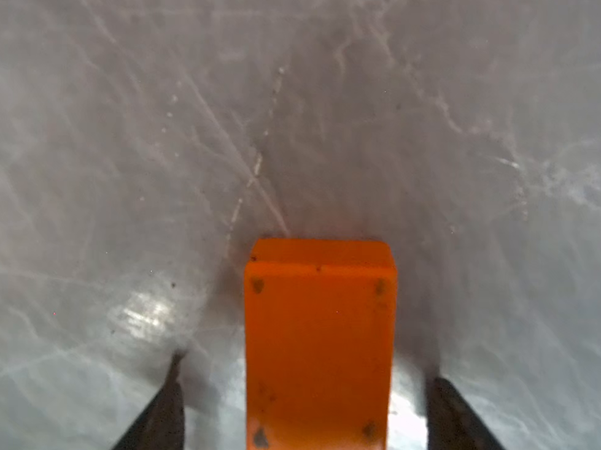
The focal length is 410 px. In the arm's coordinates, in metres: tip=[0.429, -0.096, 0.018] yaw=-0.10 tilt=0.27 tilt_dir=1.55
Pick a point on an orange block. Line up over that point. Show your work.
Orange block: at (320, 287)
Going straight down, the gripper lands at: (309, 404)
Gap right in the image ~ 0.003 m
Gap up in the image ~ 0.033 m
Image right, in the arm's axes = (cos(yaw), sin(yaw)) = (cos(-0.10), sin(-0.10)) = (0.995, -0.100)
Image up, in the arm's axes = (-sin(yaw), cos(yaw)) = (0.100, 0.995)
Move = gap right * image right + gap up * image up = 0.003 * (0.995, -0.100) + 0.033 * (0.100, 0.995) = (0.006, 0.033) m
Target = tip + move = (0.429, -0.096) + (0.006, 0.033) = (0.435, -0.063) m
Distance to move = sqrt(0.006**2 + 0.033**2) = 0.034 m
Lined up before the move (within 0.02 m)? 0.034 >= 0.02, so no
